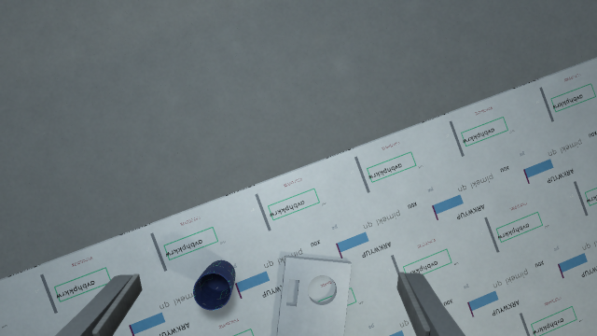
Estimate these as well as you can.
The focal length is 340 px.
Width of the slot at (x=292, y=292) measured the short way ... 16 millimeters
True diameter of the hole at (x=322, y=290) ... 45 millimeters
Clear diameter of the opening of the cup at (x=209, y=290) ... 46 millimeters
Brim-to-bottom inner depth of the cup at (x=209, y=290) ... 64 millimeters
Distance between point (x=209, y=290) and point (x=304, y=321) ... 150 millimeters
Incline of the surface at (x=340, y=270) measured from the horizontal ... 0 deg
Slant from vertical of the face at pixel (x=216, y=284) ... 89 deg
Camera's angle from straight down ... 5 deg
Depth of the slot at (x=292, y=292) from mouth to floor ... 8 millimeters
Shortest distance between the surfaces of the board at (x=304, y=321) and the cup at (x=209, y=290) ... 72 millimeters
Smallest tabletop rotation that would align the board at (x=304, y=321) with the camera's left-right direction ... 83 deg
